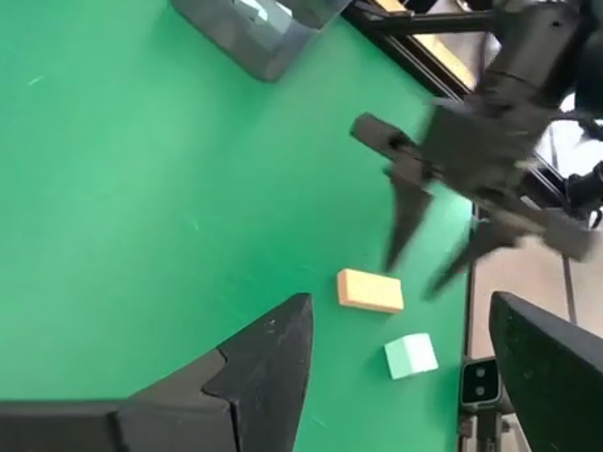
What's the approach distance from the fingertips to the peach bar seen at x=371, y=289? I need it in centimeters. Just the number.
23.7
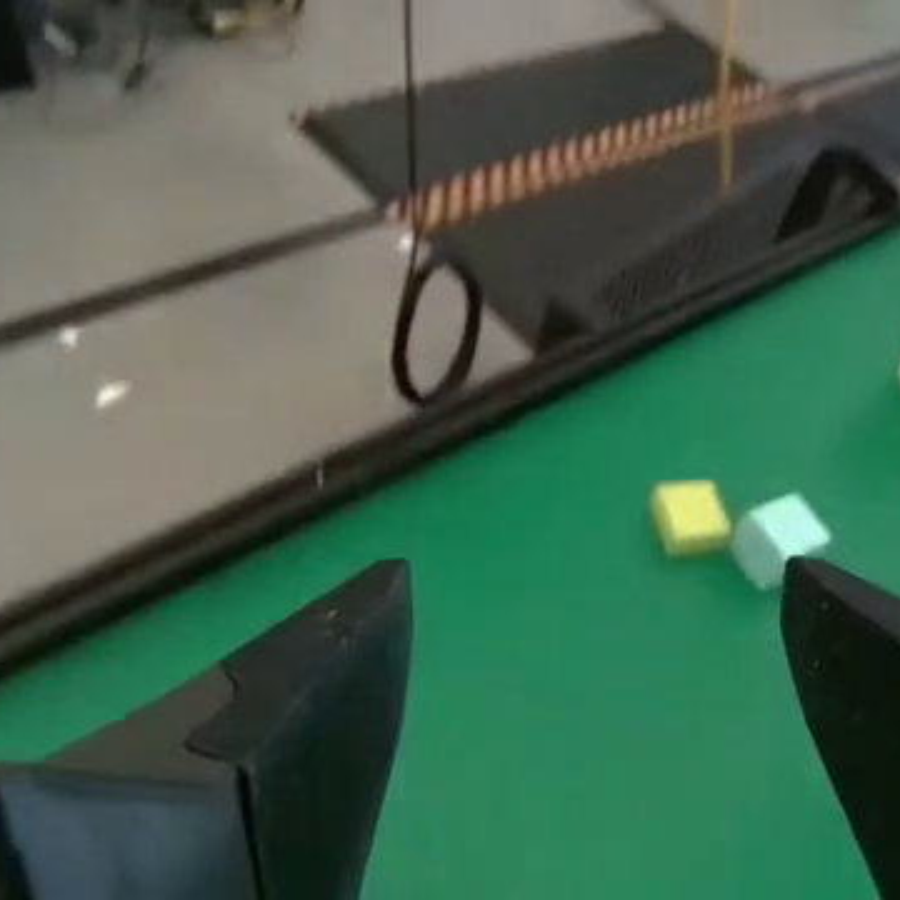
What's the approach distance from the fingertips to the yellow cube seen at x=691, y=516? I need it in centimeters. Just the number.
25.6
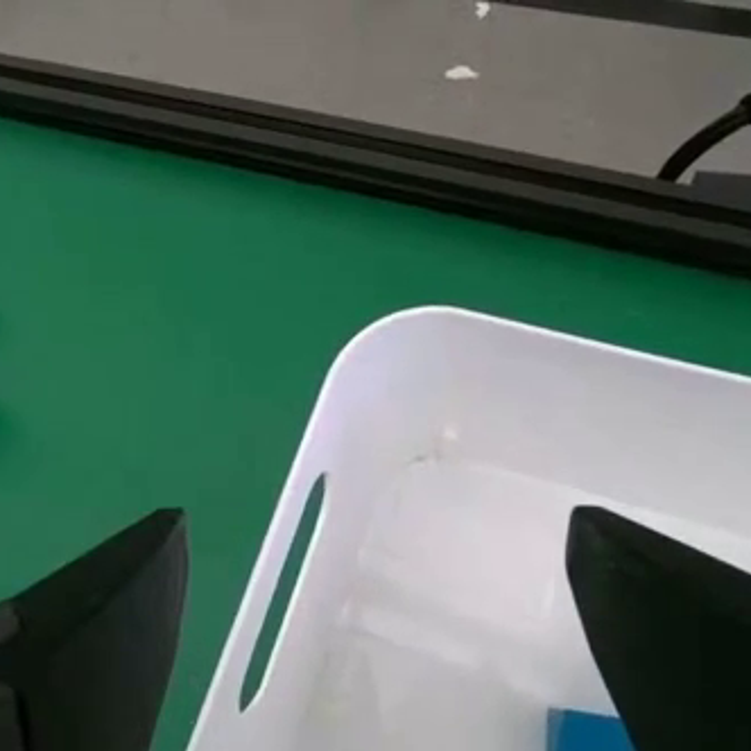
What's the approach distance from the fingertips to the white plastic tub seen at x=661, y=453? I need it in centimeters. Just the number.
7.3
